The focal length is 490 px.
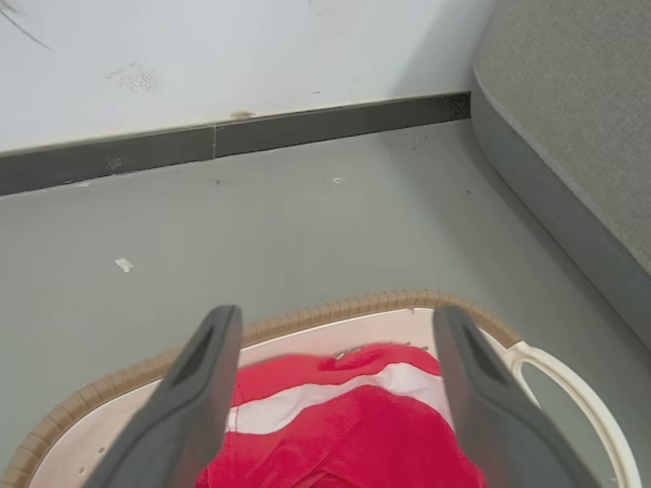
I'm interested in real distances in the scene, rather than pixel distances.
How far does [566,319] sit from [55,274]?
0.47m

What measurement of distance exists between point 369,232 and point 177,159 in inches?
8.19

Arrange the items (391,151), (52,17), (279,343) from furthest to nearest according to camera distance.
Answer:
(391,151), (52,17), (279,343)

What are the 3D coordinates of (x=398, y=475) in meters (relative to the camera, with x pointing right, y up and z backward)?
(0.047, -0.149, -0.305)

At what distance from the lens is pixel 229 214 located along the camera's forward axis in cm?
47.0

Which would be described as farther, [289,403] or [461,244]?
[461,244]

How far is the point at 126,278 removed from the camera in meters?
0.41

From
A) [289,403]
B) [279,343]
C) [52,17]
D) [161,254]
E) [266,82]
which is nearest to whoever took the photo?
[279,343]

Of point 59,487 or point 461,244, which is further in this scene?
point 461,244

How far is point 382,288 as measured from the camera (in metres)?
0.45

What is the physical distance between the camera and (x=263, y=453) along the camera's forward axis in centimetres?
30.0

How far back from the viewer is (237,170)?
0.51 m

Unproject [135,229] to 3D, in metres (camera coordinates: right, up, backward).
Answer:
(-0.170, 0.013, -0.438)

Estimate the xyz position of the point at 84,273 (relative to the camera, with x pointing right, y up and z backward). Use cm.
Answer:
(-19.7, -2.4, -40.2)

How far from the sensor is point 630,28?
1.211 ft

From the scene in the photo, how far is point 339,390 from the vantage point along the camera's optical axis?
0.32 meters

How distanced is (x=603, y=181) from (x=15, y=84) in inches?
19.82

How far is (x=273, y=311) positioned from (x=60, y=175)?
0.24 meters

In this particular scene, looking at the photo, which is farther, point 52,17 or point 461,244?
point 461,244

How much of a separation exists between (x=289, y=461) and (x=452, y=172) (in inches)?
15.46

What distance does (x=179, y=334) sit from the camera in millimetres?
386

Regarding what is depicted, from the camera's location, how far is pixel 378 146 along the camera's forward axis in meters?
0.58

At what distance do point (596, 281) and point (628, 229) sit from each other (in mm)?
94
